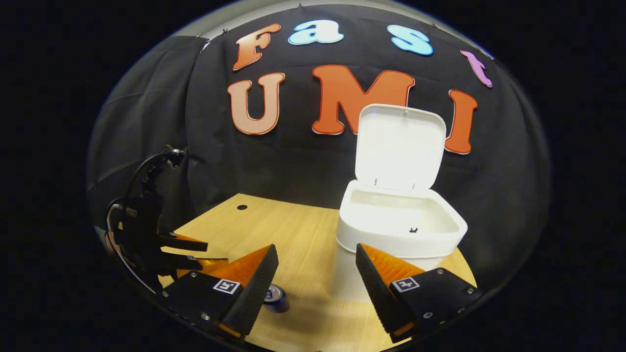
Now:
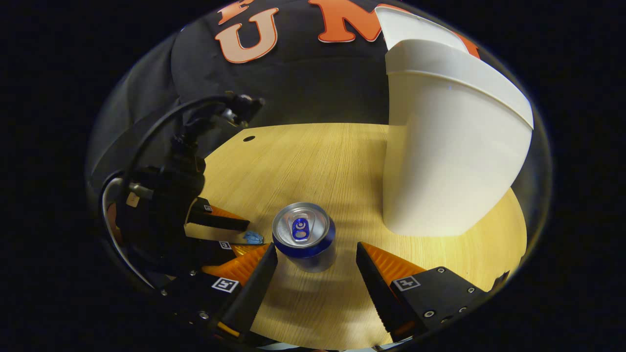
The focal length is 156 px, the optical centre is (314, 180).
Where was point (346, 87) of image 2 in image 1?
[328, 178]
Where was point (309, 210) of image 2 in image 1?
[273, 288]
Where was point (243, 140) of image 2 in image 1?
[237, 207]
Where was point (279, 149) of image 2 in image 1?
[265, 226]
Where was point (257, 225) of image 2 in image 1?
hidden
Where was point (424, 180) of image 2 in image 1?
[347, 280]
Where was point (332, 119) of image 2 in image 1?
[314, 202]
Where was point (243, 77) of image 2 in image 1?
[245, 147]
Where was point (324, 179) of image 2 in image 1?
[293, 260]
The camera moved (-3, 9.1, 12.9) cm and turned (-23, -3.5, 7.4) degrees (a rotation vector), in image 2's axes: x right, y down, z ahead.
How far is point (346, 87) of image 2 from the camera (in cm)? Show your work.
In image 1: (328, 178)
Lens distortion: too large to triangulate
Depth by eye ≈ 41.9 cm
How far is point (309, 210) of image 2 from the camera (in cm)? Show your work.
In image 1: (273, 288)
Lens distortion: too large to triangulate
Depth by eye ≈ 15.2 cm
